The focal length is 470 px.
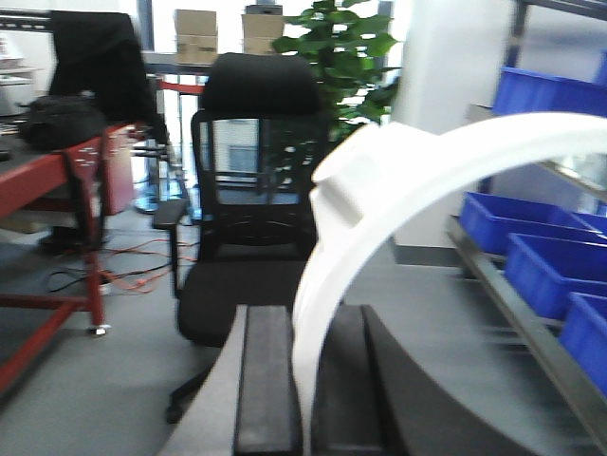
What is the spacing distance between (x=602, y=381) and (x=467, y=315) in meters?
0.901

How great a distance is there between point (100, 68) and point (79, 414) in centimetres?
124.5

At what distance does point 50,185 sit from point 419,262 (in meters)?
1.742

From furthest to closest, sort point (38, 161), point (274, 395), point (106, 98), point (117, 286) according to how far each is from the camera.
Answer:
point (117, 286)
point (106, 98)
point (38, 161)
point (274, 395)

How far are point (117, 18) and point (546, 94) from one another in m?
1.504

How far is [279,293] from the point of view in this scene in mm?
1434

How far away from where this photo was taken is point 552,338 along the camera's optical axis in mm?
1328

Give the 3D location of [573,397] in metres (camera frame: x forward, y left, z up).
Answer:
(1.167, -0.671, -0.456)

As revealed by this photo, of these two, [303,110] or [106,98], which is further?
[106,98]

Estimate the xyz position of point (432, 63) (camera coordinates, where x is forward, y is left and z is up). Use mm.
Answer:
(2084, -576, 661)

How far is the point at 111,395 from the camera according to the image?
154.5 centimetres

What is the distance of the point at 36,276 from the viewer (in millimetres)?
2199

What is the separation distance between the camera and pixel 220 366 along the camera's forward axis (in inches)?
3.44

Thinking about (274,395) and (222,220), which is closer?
(274,395)

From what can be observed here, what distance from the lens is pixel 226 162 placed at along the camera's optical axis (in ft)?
5.307

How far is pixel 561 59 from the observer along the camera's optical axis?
2042mm

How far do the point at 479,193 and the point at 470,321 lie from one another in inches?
23.05

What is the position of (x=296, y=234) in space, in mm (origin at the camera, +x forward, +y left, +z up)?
(1678, 19, -77)

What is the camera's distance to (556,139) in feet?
0.257

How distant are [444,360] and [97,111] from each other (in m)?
1.572

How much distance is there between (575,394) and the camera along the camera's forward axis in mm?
1168

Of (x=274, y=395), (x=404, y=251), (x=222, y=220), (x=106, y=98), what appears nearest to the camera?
(x=274, y=395)

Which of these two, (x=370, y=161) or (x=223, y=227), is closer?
(x=370, y=161)
